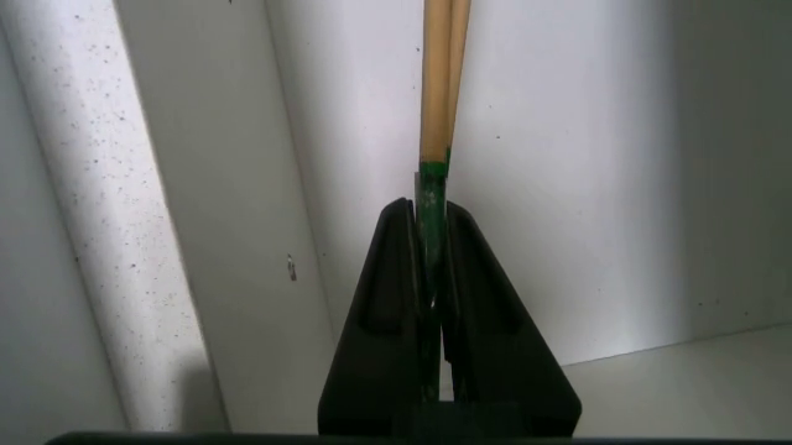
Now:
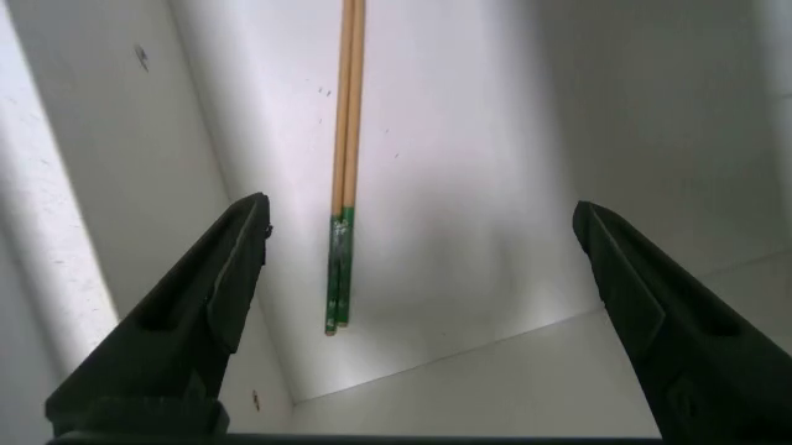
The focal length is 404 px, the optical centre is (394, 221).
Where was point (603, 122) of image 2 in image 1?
[743, 123]
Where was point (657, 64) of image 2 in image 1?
out of view
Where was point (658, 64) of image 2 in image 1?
out of view
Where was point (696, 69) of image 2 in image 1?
out of view
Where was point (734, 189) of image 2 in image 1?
out of view
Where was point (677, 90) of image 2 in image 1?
out of view
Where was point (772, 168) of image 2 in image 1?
out of view
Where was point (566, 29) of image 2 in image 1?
out of view
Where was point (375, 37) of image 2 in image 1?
out of view
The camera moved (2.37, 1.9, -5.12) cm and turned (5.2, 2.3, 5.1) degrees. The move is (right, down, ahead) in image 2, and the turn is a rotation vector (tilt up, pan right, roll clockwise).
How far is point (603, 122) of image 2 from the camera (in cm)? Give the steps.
In image 1: (743, 123)
Lens distortion: small
With the camera's turn undone = (743, 123) rotated by (-5.2, -2.3, -5.1) degrees = (701, 135)
Parallax in x = 701 - 603 = 98 px
Pixels from centre = 701 - 394 = 307 px
Depth = (focal length · move right - pixels from centre · move ahead) / parallax = (404 · 2.37 - 307 · (-5.12)) / 98 = (957.48 - (-1571.84)) / 98 = 2529.32 / 98 = 25.8 cm
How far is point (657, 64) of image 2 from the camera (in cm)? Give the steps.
In image 1: out of view, so can't triangulate
Depth by eye ≈ 25.2 cm
